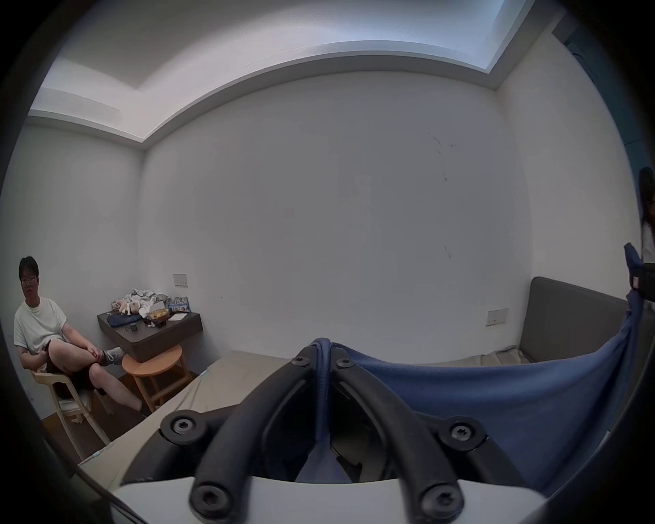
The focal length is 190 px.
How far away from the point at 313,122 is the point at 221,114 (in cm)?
77.4

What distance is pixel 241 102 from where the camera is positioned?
1.005 meters

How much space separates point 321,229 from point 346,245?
15.7cm

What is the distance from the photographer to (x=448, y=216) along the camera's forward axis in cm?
87.6

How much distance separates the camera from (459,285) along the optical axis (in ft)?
2.941

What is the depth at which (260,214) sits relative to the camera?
1051mm

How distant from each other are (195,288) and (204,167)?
0.877 metres

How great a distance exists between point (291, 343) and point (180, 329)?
78.5cm

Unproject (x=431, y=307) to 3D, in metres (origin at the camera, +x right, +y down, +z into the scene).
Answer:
(0.557, 0.242, 0.935)

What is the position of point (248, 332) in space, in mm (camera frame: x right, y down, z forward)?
(-513, 454, 1145)

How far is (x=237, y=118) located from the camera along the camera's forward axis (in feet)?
3.347

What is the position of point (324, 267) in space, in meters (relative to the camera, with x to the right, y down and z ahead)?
(-0.015, 0.022, 1.017)

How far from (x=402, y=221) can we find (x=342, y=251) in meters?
0.346

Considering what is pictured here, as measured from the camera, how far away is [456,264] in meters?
0.891

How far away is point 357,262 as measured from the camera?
98.6 centimetres

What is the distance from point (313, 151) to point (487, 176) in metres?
1.029

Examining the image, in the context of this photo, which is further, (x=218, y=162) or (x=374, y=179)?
(x=218, y=162)

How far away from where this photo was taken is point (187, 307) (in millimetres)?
1219

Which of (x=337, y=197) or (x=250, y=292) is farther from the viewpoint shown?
(x=250, y=292)

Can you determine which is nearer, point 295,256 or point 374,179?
point 374,179

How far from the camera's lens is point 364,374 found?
0.077 metres
